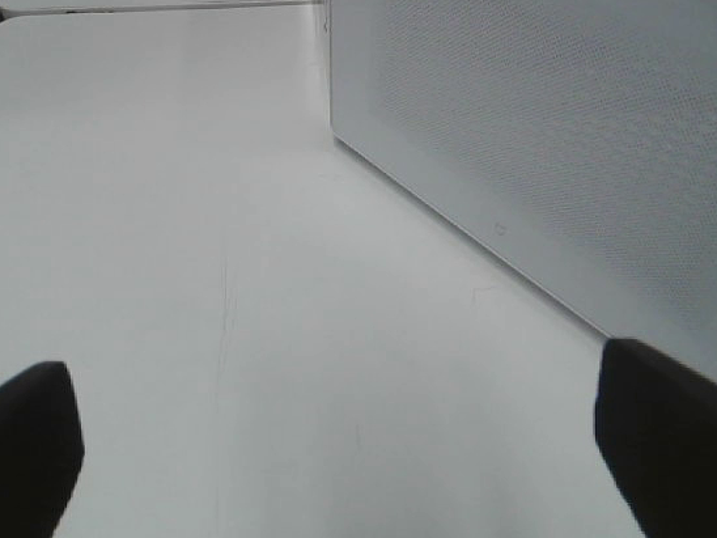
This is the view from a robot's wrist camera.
The camera sees pixel (436, 16) at a depth of 36.9 cm.
The distance from the camera to pixel (178, 21) is 64.7 cm.
Pixel (425, 189) sits 47.7 cm from the camera.
From the viewpoint of this photo, pixel (666, 185) is 31.3 cm away.
